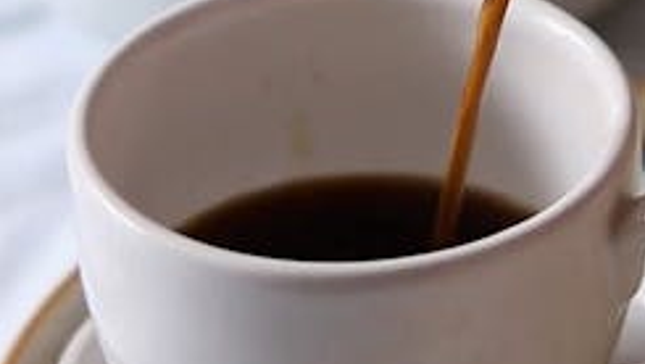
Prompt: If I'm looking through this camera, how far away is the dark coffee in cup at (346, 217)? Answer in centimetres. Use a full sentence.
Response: From where the picture was taken, the dark coffee in cup at (346, 217) is about 72.3 centimetres away.

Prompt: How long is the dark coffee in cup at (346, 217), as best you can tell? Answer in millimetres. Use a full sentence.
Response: At full length, the dark coffee in cup at (346, 217) measures close to 57 millimetres.

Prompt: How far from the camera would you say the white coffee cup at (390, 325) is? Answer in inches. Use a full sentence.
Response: Seen from the camera, the white coffee cup at (390, 325) lies at a depth of 25.5 inches.

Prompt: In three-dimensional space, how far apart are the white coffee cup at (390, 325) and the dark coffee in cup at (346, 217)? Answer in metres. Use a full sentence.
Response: In the real scene, the white coffee cup at (390, 325) and the dark coffee in cup at (346, 217) are separated by 0.075 metres, point to point.

